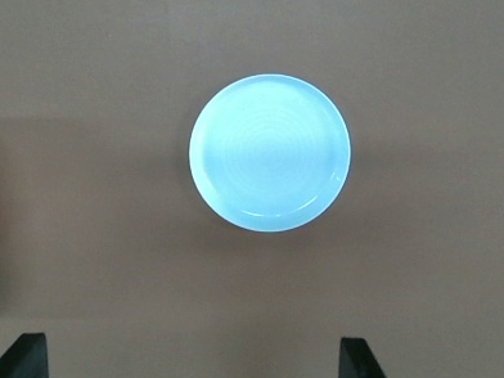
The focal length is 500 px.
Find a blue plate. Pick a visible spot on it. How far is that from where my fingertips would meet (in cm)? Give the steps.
Where the fingertips would meet: pixel (198, 349), depth ≈ 16.4 cm
Blue plate: pixel (269, 139), depth ≈ 58.1 cm
Ahead = object depth − fingertip depth = 58.1 − 16.4 = 41.7 cm
Right of the fingertips ≈ 5.5 cm
Down from the fingertips ≈ -9.3 cm
Straight-line distance = √(ahead² + right² + down²) = √(41.7² + 5.5² + (-9.3)²) = 43.1 cm
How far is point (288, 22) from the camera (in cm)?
55.5
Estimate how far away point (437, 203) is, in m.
0.59
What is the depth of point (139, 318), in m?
0.64
